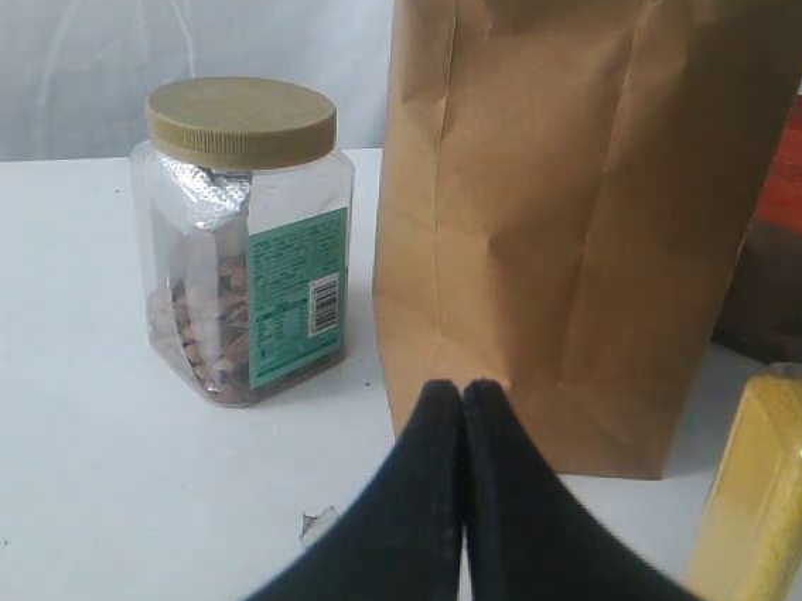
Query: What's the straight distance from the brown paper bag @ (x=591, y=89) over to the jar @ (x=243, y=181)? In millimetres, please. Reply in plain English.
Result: The distance from the brown paper bag @ (x=591, y=89) to the jar @ (x=243, y=181) is 170 mm.
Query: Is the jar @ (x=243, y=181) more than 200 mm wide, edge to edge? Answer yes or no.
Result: No
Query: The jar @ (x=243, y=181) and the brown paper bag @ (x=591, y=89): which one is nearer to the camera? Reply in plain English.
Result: Of the jar @ (x=243, y=181) and the brown paper bag @ (x=591, y=89), the lower depth value goes to the brown paper bag.
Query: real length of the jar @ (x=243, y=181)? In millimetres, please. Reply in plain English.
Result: Measured end to end, the jar @ (x=243, y=181) is approximately 182 mm.
